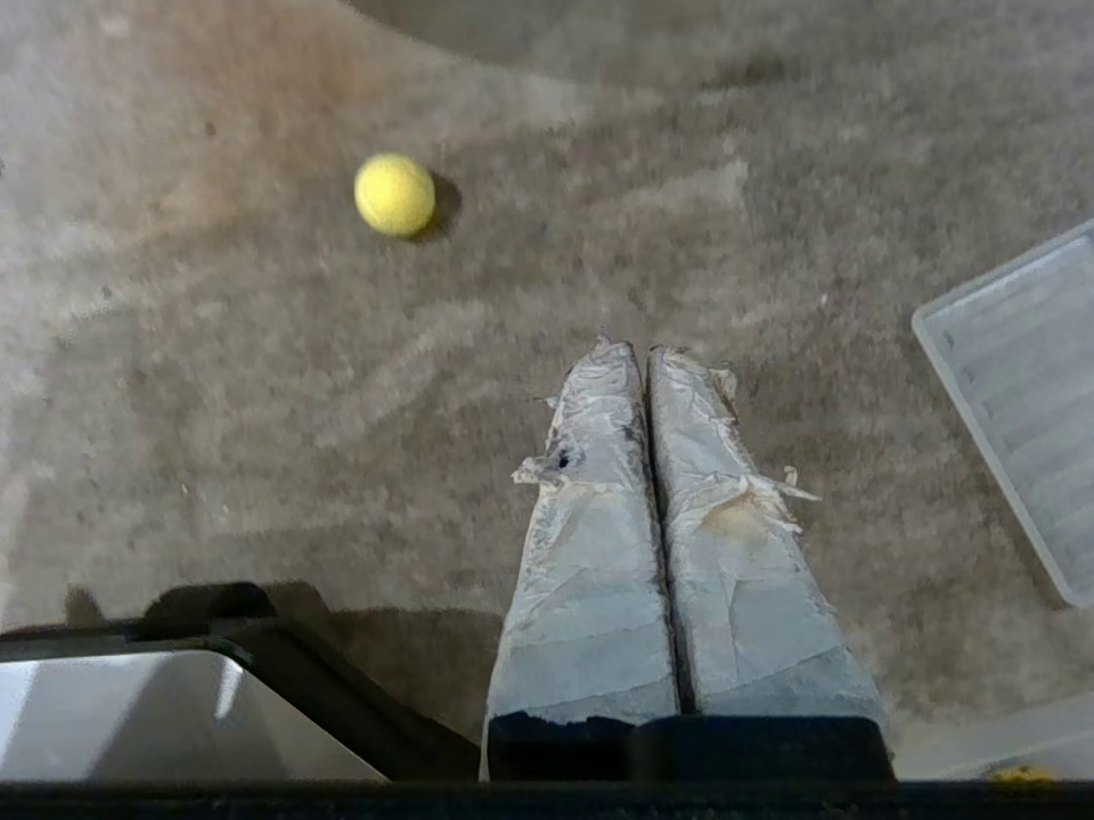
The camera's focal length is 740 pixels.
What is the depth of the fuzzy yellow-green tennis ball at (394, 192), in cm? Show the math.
Actual size: about 6.5 cm
Edge pixels: (394, 154), (394, 235)
Size in pixels = 235 - 154 = 81 px
Depth = focal length * actual size / size in pixels = 740 * 6.5 / 81 = 59.4 cm
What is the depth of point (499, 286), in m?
0.641
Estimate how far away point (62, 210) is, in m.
0.679
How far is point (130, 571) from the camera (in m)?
0.655
